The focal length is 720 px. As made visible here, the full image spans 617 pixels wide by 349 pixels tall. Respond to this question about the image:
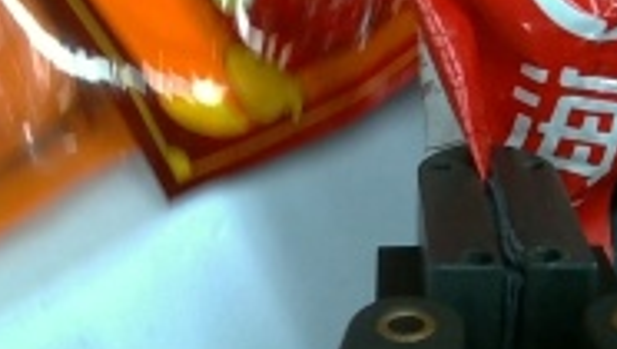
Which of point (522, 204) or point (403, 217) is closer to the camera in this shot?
point (522, 204)

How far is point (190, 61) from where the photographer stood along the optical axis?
0.462 ft

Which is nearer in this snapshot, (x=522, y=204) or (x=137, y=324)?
(x=522, y=204)

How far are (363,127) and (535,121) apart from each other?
5.1 centimetres

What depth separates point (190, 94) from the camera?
139 mm

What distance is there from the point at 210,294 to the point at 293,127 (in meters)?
0.036

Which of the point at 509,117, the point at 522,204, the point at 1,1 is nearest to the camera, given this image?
the point at 522,204

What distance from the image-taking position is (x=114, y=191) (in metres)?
0.146

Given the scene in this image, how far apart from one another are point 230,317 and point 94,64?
0.053 meters

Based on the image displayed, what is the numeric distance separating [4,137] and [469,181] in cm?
8.1

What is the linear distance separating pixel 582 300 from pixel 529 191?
0.066 ft

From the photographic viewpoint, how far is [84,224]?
14.4cm

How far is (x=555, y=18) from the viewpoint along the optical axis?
98 millimetres

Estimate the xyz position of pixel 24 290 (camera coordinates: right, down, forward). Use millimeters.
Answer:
(-50, 21, 140)

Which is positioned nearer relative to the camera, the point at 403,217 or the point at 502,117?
the point at 502,117

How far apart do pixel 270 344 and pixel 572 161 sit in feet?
0.221

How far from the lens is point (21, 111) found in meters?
0.131

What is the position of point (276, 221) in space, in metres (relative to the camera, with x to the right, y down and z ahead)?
(-0.006, 0.009, 0.149)

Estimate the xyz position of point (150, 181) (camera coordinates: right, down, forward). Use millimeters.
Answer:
(-30, 1, 148)

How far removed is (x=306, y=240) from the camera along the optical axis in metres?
0.148

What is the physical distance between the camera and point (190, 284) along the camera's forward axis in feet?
0.472

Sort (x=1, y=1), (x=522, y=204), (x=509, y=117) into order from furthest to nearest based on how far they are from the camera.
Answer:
(x=1, y=1) → (x=509, y=117) → (x=522, y=204)

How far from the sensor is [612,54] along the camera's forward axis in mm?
102
